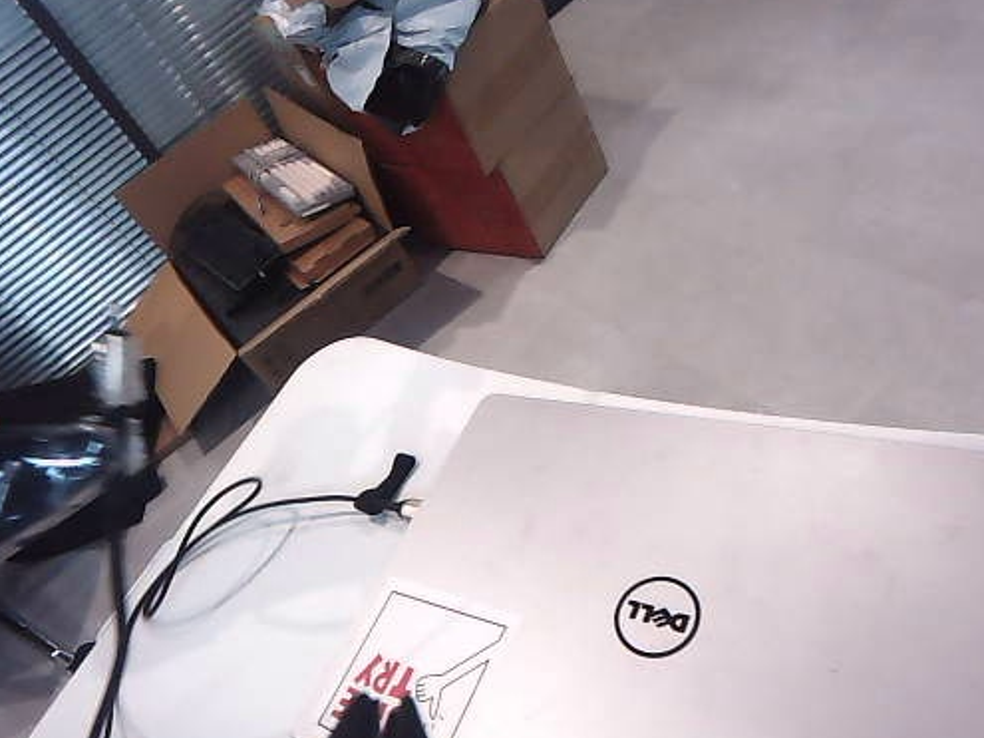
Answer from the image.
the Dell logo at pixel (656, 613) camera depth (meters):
0.41
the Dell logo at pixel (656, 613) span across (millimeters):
38
